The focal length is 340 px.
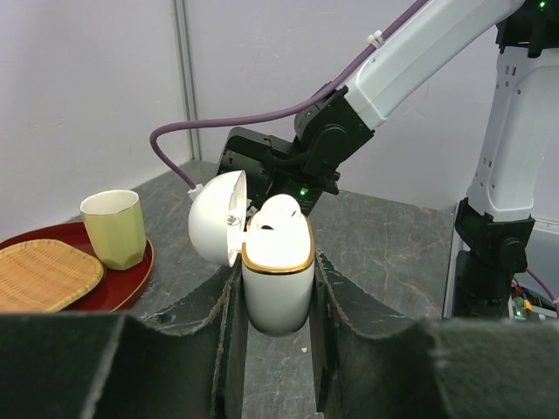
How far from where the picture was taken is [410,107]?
0.719m

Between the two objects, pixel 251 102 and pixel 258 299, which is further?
pixel 251 102

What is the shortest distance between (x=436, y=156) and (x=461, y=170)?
0.060 metres

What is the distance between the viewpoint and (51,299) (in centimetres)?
46.9

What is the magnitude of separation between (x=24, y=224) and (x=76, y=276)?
244mm

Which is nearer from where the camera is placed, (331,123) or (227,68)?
(331,123)

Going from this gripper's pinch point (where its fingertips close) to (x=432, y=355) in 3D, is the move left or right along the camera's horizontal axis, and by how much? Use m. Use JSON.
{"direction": "right", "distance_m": 0.016}

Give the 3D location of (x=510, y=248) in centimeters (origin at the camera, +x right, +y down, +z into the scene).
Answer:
(27.9, 4.6, 41.9)

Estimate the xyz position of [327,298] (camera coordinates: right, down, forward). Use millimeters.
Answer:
(12, 23, 92)

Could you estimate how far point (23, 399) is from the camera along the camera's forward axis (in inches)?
1.16

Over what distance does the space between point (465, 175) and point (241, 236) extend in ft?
2.444

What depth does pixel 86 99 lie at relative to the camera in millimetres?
703

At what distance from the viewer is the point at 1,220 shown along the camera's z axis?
614 mm

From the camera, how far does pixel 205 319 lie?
7.4 centimetres

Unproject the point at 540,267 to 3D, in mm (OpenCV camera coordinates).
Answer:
(431, 95, 571)

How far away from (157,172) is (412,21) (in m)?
0.778

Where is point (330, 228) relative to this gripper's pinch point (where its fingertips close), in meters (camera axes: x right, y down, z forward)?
(0.092, 0.015, 0.526)

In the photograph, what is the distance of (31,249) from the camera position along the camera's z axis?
1.833ft

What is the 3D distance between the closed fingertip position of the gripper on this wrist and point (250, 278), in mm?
45

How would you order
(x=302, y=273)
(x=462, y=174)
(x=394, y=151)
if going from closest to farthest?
(x=302, y=273)
(x=462, y=174)
(x=394, y=151)

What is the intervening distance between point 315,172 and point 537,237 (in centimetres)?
55.3

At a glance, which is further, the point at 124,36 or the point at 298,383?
the point at 124,36

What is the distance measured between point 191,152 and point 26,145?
17.91 inches

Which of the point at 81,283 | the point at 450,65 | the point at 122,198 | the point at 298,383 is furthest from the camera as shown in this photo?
the point at 450,65

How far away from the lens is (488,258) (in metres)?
0.442

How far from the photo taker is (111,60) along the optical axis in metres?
0.732

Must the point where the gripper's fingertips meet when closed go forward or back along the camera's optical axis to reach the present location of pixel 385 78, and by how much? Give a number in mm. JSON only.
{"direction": "forward", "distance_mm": 168}
